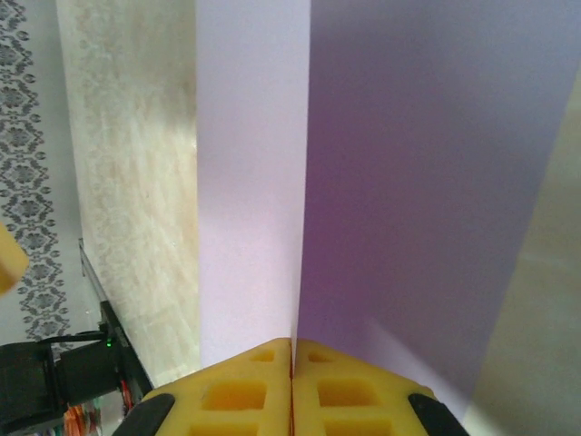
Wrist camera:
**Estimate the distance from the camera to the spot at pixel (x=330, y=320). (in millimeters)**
118

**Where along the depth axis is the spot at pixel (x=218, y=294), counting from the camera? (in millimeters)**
188

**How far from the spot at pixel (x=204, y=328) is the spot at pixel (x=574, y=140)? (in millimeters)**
196

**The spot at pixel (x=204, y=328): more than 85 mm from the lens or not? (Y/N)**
Y

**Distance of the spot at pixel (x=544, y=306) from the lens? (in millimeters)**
71

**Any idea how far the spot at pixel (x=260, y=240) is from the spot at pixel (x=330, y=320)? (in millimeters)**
47

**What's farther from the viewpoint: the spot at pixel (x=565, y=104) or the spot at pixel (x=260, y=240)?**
spot at pixel (x=260, y=240)

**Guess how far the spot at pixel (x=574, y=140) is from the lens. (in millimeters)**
63

